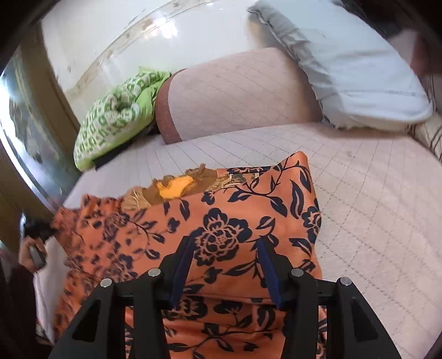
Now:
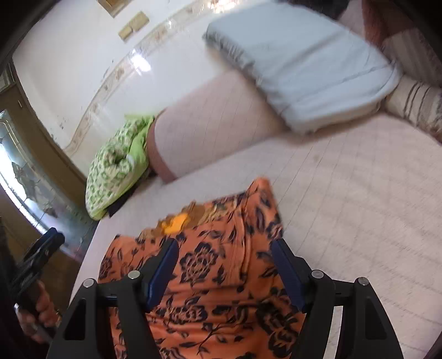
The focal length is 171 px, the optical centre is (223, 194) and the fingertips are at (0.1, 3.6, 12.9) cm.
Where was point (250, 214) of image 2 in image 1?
[284, 192]
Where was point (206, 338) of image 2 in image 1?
[202, 341]
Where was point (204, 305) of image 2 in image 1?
[203, 297]
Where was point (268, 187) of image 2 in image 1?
[307, 166]
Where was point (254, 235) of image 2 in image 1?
[287, 218]
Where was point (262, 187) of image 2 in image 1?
[302, 164]
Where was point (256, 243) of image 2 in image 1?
[289, 228]
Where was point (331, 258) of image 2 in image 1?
[363, 261]
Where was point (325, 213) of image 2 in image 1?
[359, 212]
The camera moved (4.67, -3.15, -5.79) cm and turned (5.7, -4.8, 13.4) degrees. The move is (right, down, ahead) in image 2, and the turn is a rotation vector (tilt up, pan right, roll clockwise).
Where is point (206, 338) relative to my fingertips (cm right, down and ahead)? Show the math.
Match in image 1: (202, 341)
Lens distortion: too large to triangulate
Depth ≈ 15.5 cm
Right of the camera ≈ -2.2 cm
Down from the camera ≈ 18.0 cm
Offset = (right, down, depth) - fingertips = (-2.2, 18.0, 15.5) - (0.1, 3.6, 12.9) = (-2.3, 14.4, 2.6) cm
Would closing now pinch that exact spot? no
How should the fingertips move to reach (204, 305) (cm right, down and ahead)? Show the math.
Match in image 1: (203, 297)
Lens distortion: too large to triangulate
Depth ≈ 19.1 cm
Right of the camera ≈ -2.6 cm
Down from the camera ≈ 14.8 cm
Offset = (right, down, depth) - fingertips = (-2.6, 14.8, 19.1) - (0.1, 3.6, 12.9) = (-2.7, 11.2, 6.2) cm
Would closing now pinch that exact spot? no
